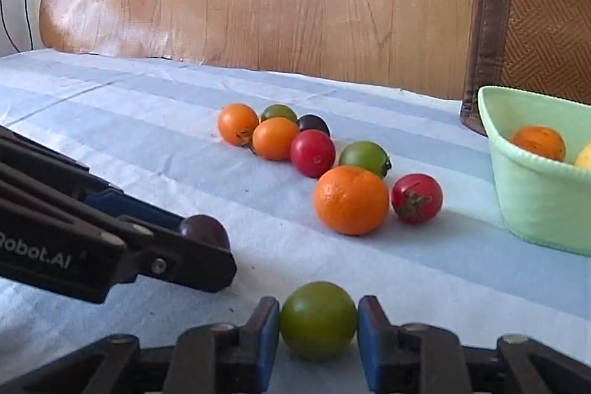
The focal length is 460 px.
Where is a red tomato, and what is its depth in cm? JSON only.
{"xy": [417, 194], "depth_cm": 23.6}
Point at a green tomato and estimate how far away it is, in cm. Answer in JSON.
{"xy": [317, 322], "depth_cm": 13.5}
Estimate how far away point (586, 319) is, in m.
0.181
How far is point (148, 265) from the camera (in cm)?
14.4
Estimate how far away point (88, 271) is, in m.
0.111
